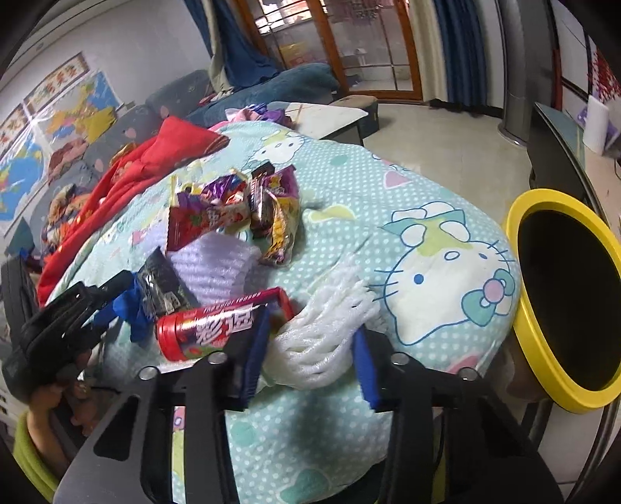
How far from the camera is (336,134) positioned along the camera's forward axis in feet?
2.227

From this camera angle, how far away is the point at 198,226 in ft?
0.487

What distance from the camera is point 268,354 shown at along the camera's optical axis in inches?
4.15

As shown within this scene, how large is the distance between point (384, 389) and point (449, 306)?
0.250 feet

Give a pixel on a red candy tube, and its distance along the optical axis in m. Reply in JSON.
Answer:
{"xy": [206, 330], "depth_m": 0.127}

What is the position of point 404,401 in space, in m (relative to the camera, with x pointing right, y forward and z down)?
(0.028, 0.056, 0.043)

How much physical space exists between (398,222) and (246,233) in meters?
0.132

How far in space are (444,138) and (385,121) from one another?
489 mm

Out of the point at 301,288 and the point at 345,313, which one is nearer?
the point at 345,313

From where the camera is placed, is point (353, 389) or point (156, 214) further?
point (156, 214)

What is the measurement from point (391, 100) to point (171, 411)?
2345mm

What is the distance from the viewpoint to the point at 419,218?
0.164 metres

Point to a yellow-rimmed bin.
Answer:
(543,349)

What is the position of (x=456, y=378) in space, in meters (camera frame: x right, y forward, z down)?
(0.052, 0.063, 0.043)

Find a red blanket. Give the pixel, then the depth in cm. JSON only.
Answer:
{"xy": [155, 163], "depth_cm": 41.4}

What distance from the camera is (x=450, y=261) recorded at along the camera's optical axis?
0.129 metres

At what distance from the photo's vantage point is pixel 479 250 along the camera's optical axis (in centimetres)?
13.0

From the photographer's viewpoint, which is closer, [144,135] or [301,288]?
[301,288]

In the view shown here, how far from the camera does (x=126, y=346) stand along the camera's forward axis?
17.0 cm

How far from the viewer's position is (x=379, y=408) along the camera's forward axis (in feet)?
0.207
